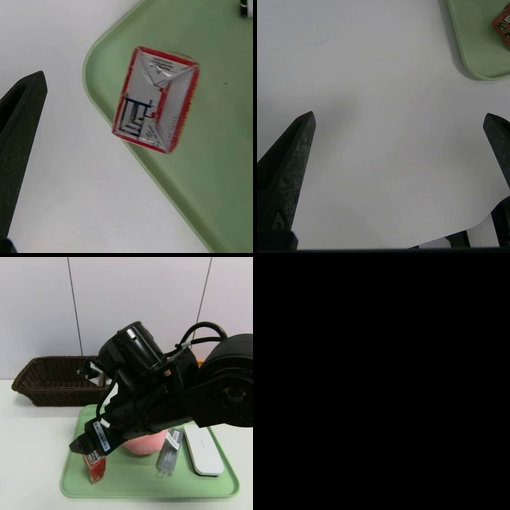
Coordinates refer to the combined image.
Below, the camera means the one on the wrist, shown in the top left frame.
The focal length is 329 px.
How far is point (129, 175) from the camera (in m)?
0.261
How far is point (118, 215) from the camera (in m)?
0.261
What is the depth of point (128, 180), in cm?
26.1
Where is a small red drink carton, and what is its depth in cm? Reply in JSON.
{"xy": [156, 99], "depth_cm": 16.3}
